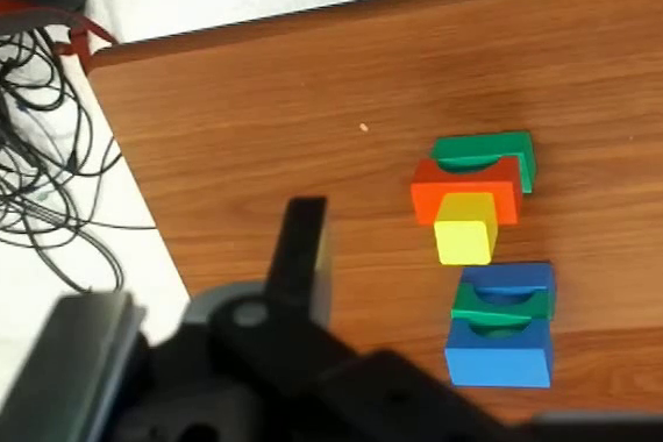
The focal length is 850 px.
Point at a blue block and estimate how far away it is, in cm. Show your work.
Pixel: (494, 356)
Edge pixels: (444, 354), (551, 354)
Span in pixels = 551 − 444 = 107 px
True span ≈ 6.4 cm
Depth = focal length × true span ÷ span in pixels = 850 × 6.4 ÷ 107 = 50.8 cm
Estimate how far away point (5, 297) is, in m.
1.901
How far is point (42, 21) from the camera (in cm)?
137.8
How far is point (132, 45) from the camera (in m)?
0.583
